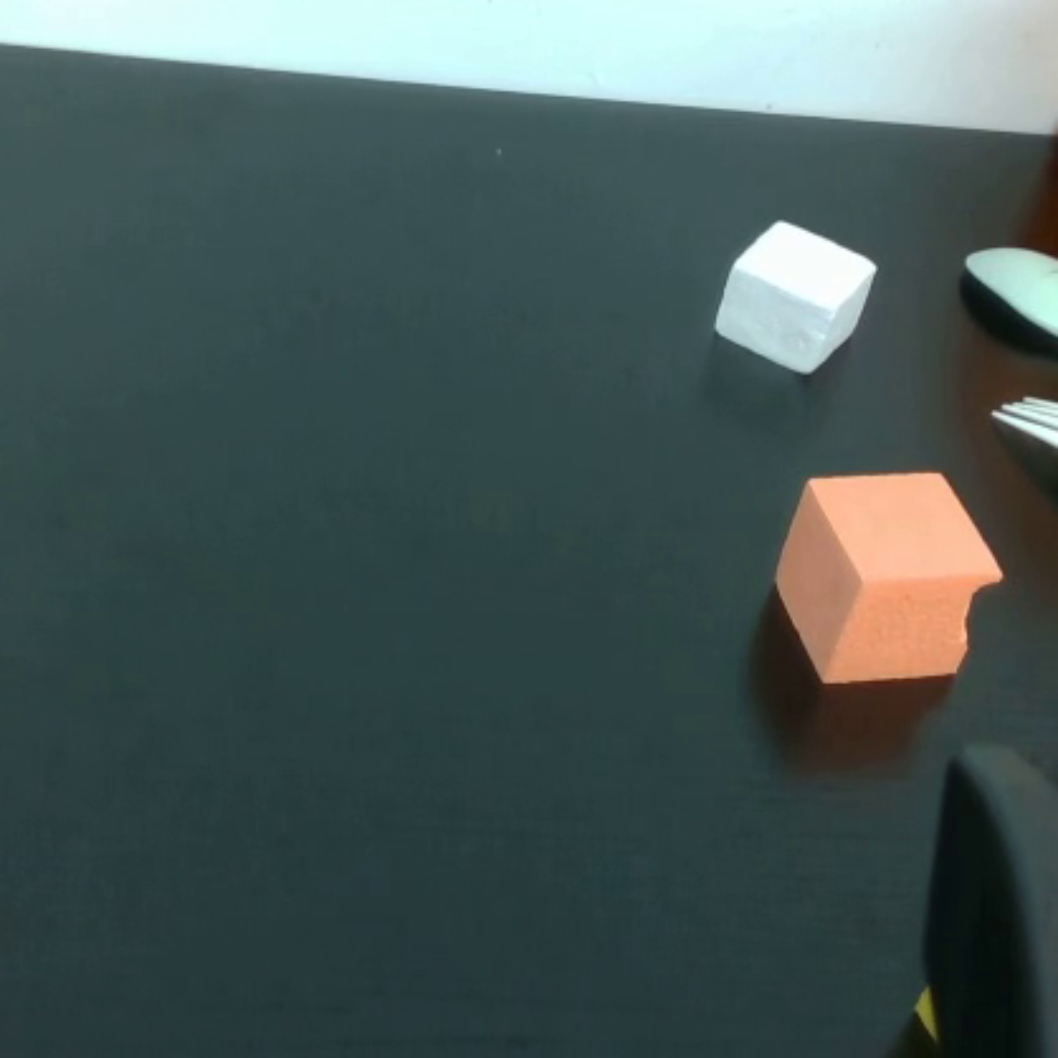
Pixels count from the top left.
How far does the orange cube at (884, 563) lie from the point of view of this shot in centimeters? No need to be exact. 36
What's the minimum gripper opening that fits around the orange cube at (884, 563) in centimeters? No need to be exact. 6
